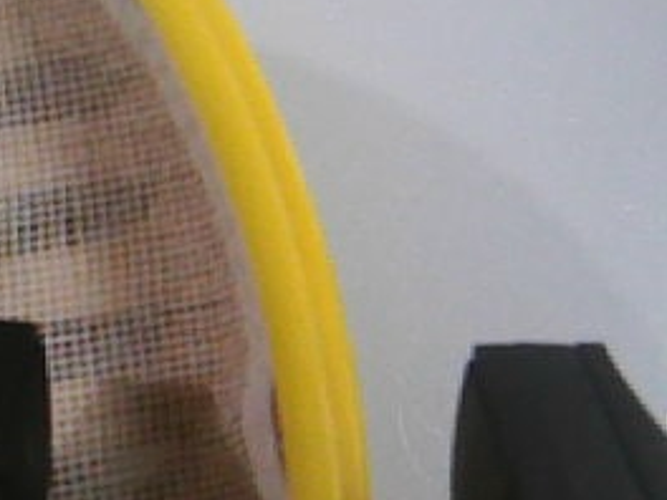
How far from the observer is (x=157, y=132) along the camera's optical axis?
185 mm

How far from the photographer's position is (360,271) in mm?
233

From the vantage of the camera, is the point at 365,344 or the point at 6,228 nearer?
the point at 6,228

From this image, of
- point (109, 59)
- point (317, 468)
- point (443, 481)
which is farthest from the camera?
point (443, 481)

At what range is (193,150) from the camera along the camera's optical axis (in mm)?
172

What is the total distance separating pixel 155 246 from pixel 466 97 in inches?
3.07

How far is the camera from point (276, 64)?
23.6cm

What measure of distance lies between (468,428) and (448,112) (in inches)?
5.35

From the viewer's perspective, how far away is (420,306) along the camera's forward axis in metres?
0.233

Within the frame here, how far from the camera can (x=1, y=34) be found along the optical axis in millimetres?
187

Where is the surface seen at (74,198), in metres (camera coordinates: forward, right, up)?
(0.188, -0.040, 0.008)

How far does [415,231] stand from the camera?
0.769ft

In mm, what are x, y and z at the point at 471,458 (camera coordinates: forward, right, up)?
(108, 12, -17)

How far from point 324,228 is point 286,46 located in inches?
1.42

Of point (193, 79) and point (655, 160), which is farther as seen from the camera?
point (655, 160)

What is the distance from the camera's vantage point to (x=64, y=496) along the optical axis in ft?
0.601

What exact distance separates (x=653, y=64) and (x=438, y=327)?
65mm

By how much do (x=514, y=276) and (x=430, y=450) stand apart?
0.035m

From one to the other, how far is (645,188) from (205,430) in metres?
0.101

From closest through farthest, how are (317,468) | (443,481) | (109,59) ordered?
(317,468) < (109,59) < (443,481)

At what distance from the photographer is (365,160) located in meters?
0.235

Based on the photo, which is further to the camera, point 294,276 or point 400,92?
point 400,92

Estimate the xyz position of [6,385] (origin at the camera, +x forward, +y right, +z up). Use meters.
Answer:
(0.103, -0.027, -0.011)
